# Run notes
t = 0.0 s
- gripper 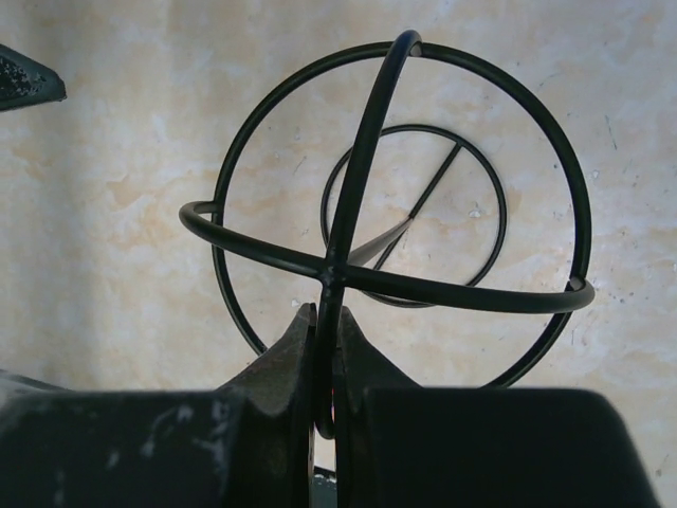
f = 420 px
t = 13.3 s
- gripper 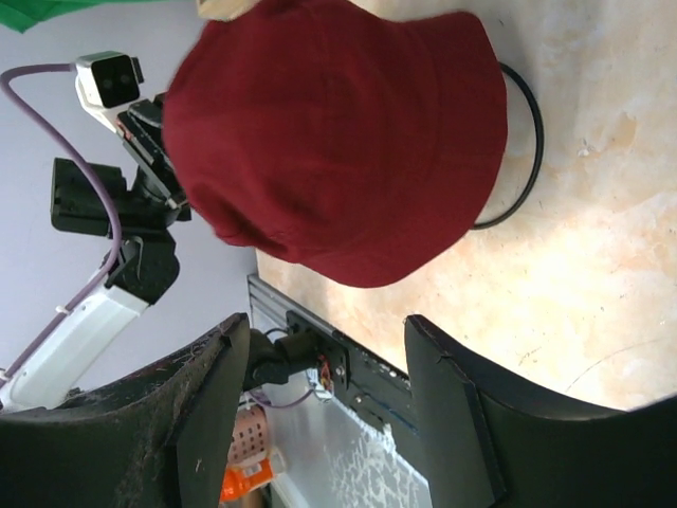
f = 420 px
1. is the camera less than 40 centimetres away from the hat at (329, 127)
Yes.
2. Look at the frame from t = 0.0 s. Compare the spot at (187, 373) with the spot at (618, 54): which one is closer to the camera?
The spot at (618, 54).
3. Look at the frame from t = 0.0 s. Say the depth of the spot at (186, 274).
39.9 centimetres.
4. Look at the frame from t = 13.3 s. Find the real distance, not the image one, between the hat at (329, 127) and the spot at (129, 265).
33.6 centimetres.
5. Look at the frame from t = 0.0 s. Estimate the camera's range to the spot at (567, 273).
30.3 centimetres.
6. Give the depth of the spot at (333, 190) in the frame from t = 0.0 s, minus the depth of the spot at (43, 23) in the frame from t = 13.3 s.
-30.9 centimetres.
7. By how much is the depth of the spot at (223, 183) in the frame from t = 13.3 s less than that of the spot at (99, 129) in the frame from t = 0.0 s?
18.8 centimetres.
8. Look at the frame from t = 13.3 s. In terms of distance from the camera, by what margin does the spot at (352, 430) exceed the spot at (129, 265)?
21.0 centimetres.
